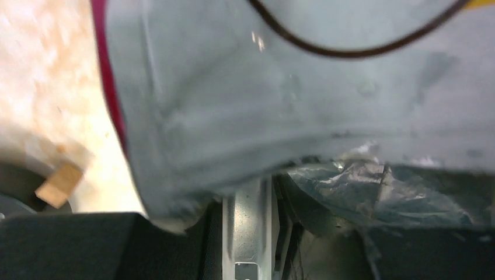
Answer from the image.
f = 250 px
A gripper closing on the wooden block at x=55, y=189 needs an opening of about 2.2 centimetres.
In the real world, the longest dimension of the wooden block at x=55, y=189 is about 4.2 centimetres.
